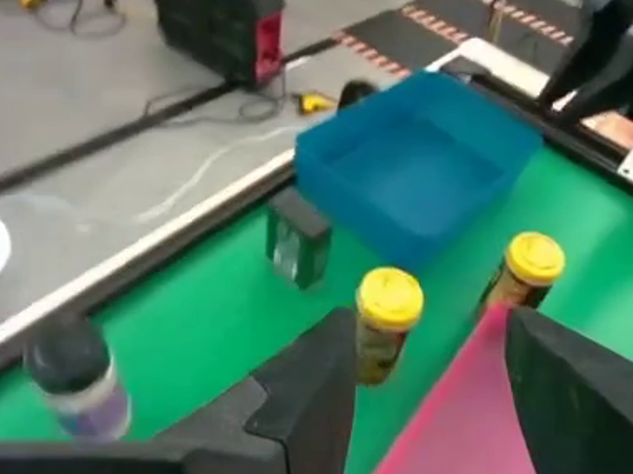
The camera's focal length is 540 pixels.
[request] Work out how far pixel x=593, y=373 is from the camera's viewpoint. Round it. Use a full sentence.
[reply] The range from the camera to pixel x=593, y=373 is 7 cm.
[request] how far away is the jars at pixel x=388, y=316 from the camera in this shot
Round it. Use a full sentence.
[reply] The camera is separated from the jars at pixel x=388, y=316 by 39 cm.
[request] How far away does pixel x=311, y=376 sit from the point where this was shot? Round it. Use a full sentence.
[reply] The range from the camera to pixel x=311, y=376 is 7 cm.
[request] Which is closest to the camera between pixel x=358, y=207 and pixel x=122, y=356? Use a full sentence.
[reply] Out of pixel x=358, y=207 and pixel x=122, y=356, closest to the camera is pixel x=122, y=356.
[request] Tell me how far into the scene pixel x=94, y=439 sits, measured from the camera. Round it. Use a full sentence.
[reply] Pixel x=94, y=439 has a depth from the camera of 40 cm.
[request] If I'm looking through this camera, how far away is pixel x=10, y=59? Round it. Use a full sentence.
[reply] Pixel x=10, y=59 has a depth from the camera of 214 cm.
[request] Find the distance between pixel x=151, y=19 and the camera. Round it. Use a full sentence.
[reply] Judging by eye, pixel x=151, y=19 is 244 cm from the camera.
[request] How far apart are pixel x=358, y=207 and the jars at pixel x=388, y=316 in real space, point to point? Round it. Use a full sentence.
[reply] The real-world distance between pixel x=358, y=207 and the jars at pixel x=388, y=316 is approximately 18 cm.
